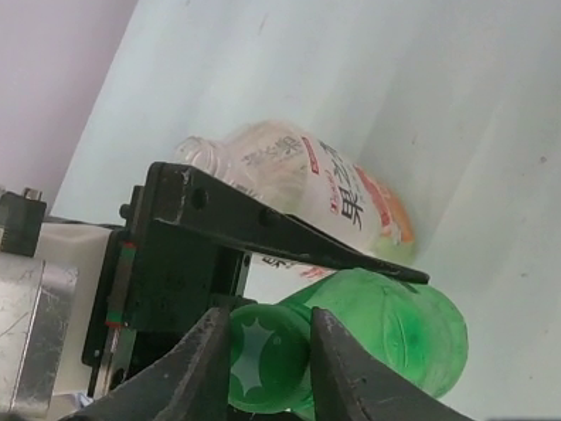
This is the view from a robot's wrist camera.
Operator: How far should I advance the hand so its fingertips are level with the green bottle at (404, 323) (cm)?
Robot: 2.7 centimetres
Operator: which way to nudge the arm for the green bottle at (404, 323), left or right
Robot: Right
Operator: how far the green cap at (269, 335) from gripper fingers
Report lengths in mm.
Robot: 5 millimetres
